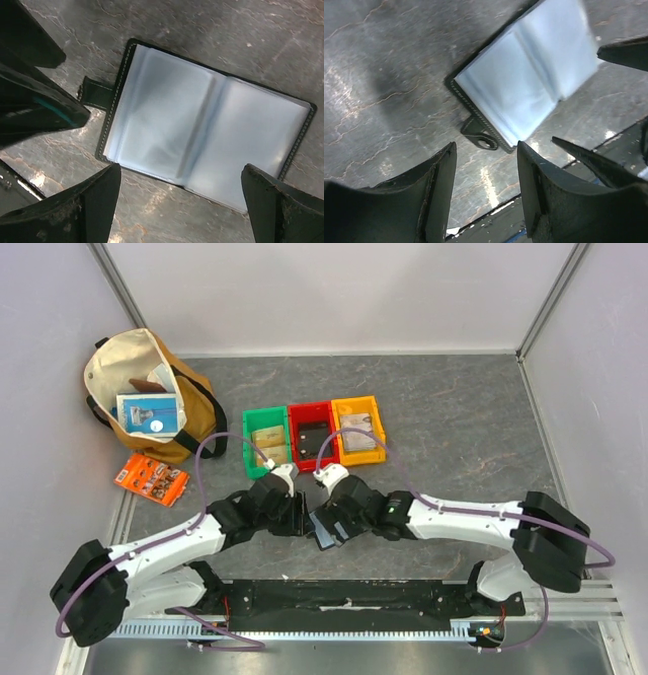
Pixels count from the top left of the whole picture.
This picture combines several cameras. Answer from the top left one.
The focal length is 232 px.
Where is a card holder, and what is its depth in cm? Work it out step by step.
Pixel: (202, 124)
Endpoints: (112, 96), (290, 162)
Apparent size = √((290 − 112)² + (162 − 96)²) = 190 px
Real size ≈ 15.5 cm
Depth = focal length × real size / apparent size = 232 × 15.5 / 190 = 18.9 cm
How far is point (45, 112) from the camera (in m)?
0.110
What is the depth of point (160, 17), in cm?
17.7
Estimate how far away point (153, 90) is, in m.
0.179
